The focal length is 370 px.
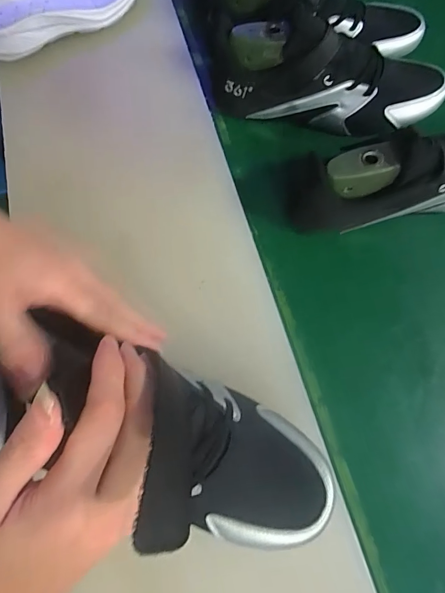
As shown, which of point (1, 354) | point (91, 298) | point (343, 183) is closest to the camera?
point (1, 354)

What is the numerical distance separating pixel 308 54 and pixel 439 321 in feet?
1.00

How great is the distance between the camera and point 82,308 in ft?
0.78

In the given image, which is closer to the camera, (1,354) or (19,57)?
(1,354)

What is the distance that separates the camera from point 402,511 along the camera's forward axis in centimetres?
37.2

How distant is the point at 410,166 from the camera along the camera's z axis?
0.33m

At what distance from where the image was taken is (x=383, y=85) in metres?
0.40

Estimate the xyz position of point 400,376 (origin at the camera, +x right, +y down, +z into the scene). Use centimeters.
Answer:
(17.0, 7.0, 39.6)

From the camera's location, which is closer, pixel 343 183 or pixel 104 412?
pixel 104 412

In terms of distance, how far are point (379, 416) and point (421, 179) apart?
225 mm

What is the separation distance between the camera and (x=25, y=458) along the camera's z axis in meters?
0.17

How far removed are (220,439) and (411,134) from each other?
297 mm

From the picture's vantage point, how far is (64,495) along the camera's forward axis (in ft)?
0.55

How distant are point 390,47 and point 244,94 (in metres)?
0.19

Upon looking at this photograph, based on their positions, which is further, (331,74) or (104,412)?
(331,74)

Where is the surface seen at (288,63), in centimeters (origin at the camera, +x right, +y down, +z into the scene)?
(7.1, -25.5, 37.0)

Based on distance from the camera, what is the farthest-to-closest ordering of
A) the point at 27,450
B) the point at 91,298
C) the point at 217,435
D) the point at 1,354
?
the point at 217,435
the point at 91,298
the point at 1,354
the point at 27,450

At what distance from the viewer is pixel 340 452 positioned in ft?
1.24

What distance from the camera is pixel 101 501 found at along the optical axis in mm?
177

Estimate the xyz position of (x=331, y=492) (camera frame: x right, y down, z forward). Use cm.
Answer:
(7.2, 12.7, 28.7)

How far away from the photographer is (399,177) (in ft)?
1.11

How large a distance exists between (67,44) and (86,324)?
382mm

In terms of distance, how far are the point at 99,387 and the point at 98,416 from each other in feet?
0.04
